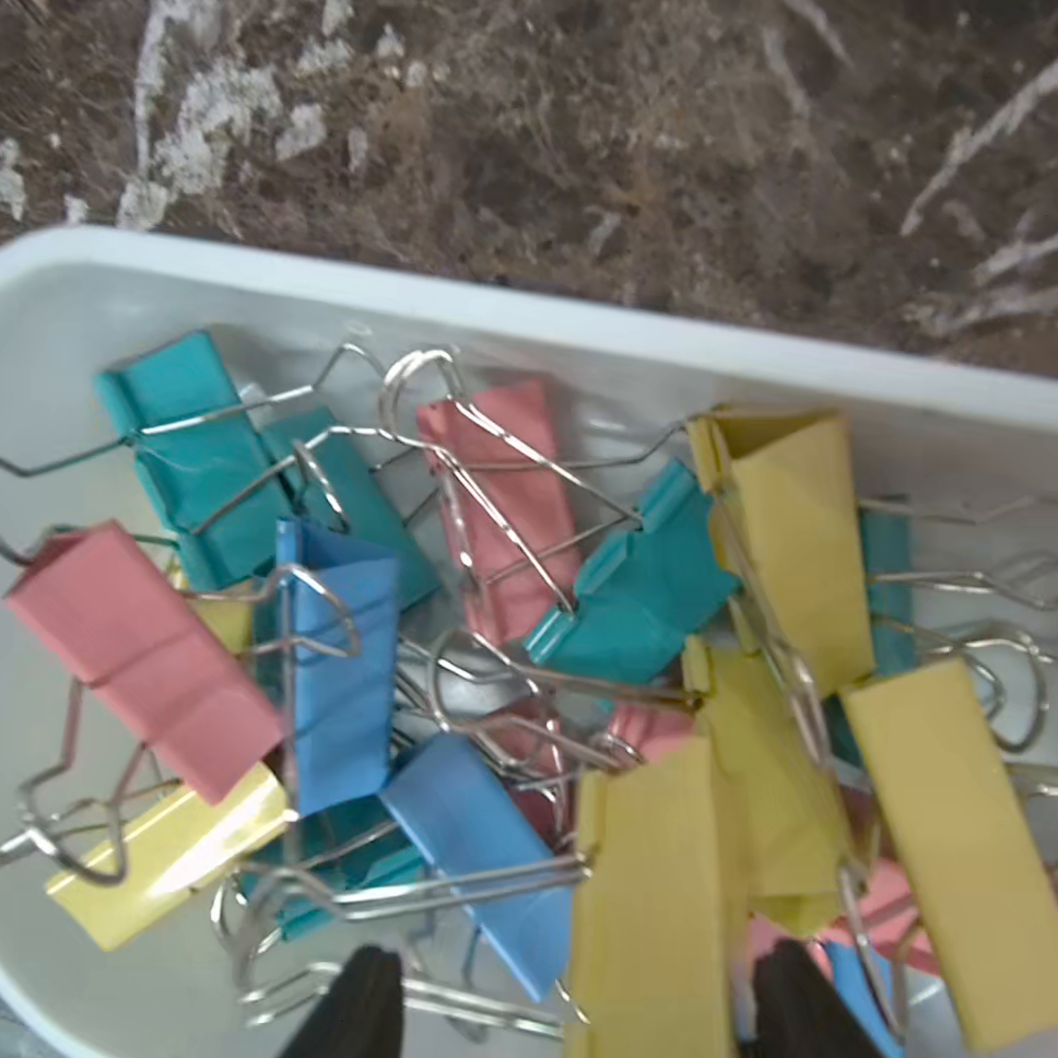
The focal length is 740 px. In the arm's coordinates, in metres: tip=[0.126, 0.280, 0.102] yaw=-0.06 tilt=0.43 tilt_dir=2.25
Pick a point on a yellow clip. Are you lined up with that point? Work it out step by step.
Yellow clip: at (933, 762)
Where the gripper would land: (679, 735)
Gap right in the picture ≈ 0.046 m
Gap up in the picture ≈ 0.024 m, after correcting for the viewing angle (in raw pixels, the point is below the landing spot)
Picture right, in the arm's axes = (cos(yaw), sin(yaw)) = (cos(-0.06), sin(-0.06)) = (0.998, -0.060)
Picture up, in the arm's axes = (-sin(yaw), cos(yaw)) = (0.060, 0.998)
Move = gap right · picture right + gap up · picture up = 0.046 · (0.998, -0.060) + 0.024 · (0.060, 0.998) = (0.047, 0.021) m
Target = tip + move = (0.126, 0.280) + (0.047, 0.021) = (0.173, 0.301) m
Distance to move = √(0.047² + 0.021²) = 0.051 m
Lined up (within 0.02 m)? 0.051 ≥ 0.02, so no
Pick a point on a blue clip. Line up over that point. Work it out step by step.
Blue clip: at (649, 588)
Where the gripper would land: (679, 735)
Gap right in the picture ≈ -0.003 m
Gap up in the picture ≈ 0.038 m
Picture right, in the arm's axes = (cos(yaw), sin(yaw)) = (cos(-0.06), sin(-0.06)) = (0.998, -0.060)
Picture up, in the arm's axes = (-sin(yaw), cos(yaw)) = (0.060, 0.998)
Move = gap right · picture right + gap up · picture up = -0.003 · (0.998, -0.060) + 0.038 · (0.060, 0.998) = (-0.001, 0.038) m
Target = tip + move = (0.126, 0.280) + (-0.001, 0.038) = (0.125, 0.318) m
Distance to move = √((-0.001)² + 0.038²) = 0.038 m
Lined up already (within 0.02 m)? 0.038 ≥ 0.02, so no
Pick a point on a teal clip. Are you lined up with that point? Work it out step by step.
Teal clip: at (197, 461)
Where the gripper would land: (679, 735)
Gap right in the picture ≈ -0.106 m
Gap up in the picture ≈ 0.062 m
Picture right, in the arm's axes = (cos(yaw), sin(yaw)) = (cos(-0.06), sin(-0.06)) = (0.998, -0.060)
Picture up, in the arm's axes = (-sin(yaw), cos(yaw)) = (0.060, 0.998)
Move = gap right · picture right + gap up · picture up = -0.106 · (0.998, -0.060) + 0.062 · (0.060, 0.998) = (-0.102, 0.068) m
Target = tip + move = (0.126, 0.280) + (-0.102, 0.068) = (0.024, 0.348) m
Distance to move = √((-0.102)² + 0.068²) = 0.123 m
Lined up (within 0.02 m)? 0.123 ≥ 0.02, so no
